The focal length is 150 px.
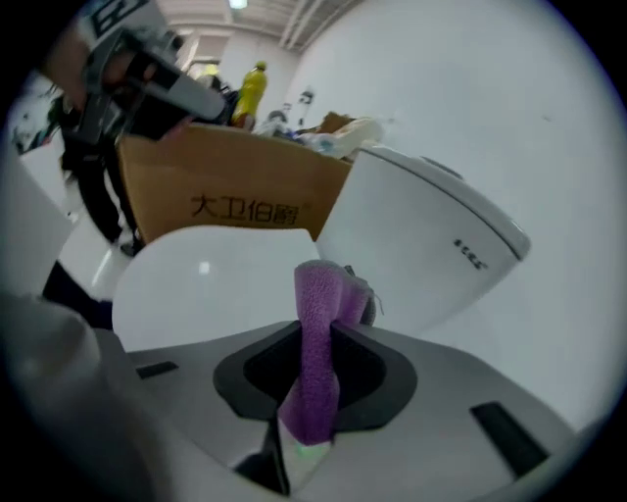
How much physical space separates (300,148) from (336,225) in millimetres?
232

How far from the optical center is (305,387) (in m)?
0.08

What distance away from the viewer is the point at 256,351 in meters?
0.06

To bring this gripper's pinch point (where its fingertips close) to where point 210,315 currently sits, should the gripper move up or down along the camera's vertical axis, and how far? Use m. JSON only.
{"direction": "down", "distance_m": 0.059}

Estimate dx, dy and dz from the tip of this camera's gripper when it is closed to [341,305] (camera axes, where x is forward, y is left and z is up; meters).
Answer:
(0.002, -0.027, 0.011)

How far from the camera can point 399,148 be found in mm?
411

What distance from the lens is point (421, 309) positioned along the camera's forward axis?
175mm

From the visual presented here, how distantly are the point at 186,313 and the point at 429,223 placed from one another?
0.40m

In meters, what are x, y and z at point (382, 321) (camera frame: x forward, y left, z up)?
(0.231, -0.116, -0.124)

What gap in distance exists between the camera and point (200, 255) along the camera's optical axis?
272mm

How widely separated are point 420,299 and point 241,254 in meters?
0.35

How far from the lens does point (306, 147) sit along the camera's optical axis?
354 millimetres

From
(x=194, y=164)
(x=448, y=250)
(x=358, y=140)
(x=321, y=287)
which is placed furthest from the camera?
(x=358, y=140)

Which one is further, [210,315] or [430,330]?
[210,315]

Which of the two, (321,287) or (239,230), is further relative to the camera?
(239,230)

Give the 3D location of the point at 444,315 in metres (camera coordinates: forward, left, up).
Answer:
(0.147, -0.166, -0.084)

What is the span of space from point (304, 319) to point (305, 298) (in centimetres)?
1.5

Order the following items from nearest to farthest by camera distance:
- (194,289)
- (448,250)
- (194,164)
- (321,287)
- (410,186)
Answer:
(321,287), (448,250), (410,186), (194,289), (194,164)

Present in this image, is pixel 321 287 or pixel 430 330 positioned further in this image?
pixel 430 330

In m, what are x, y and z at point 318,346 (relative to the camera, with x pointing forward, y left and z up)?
(0.093, -0.002, -0.067)

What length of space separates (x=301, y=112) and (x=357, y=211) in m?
1.72

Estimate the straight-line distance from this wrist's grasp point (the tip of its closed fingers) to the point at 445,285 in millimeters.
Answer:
177

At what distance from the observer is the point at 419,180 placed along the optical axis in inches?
7.15

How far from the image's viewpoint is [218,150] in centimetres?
28.9

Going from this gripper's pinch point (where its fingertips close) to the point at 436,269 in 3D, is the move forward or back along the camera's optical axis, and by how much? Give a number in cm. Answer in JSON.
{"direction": "forward", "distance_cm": 5.6}

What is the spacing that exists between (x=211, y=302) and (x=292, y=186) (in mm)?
371

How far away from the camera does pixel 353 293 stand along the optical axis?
0.11 meters
